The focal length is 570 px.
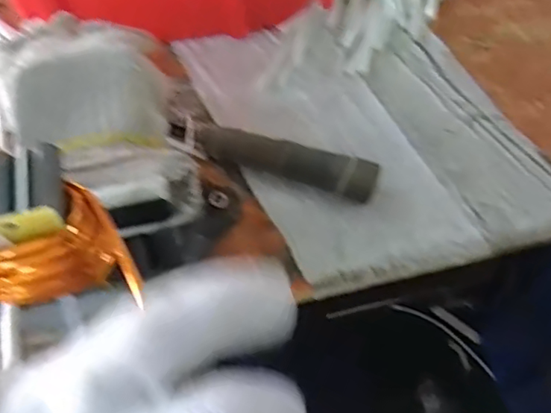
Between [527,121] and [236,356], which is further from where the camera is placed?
[527,121]

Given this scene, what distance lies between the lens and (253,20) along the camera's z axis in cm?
46.9

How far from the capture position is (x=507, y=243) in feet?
1.280

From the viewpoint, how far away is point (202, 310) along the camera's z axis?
0.165 meters

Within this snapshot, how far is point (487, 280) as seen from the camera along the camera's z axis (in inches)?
45.88

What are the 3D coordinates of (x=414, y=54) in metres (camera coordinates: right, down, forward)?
(0.114, -0.124, 0.463)

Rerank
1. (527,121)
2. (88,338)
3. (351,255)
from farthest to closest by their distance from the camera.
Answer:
(527,121) > (351,255) > (88,338)

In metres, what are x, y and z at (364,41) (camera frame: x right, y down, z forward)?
(0.073, -0.135, 0.463)

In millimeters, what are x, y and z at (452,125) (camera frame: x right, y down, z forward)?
(135, -62, 433)

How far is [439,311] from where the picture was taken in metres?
1.214

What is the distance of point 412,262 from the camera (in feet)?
1.260

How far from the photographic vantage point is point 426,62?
1.512 ft

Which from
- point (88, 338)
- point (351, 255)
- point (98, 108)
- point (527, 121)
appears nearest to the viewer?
point (88, 338)

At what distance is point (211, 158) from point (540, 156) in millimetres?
243

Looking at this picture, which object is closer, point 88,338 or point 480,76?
point 88,338

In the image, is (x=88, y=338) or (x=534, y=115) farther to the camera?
(x=534, y=115)

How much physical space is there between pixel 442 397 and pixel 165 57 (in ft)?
3.096

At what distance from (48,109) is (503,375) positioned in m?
1.068

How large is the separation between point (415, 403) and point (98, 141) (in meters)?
0.995

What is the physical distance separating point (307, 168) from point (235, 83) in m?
0.111

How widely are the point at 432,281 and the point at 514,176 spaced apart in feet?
2.689

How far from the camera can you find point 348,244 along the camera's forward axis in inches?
15.17

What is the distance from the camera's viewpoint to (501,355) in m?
1.119
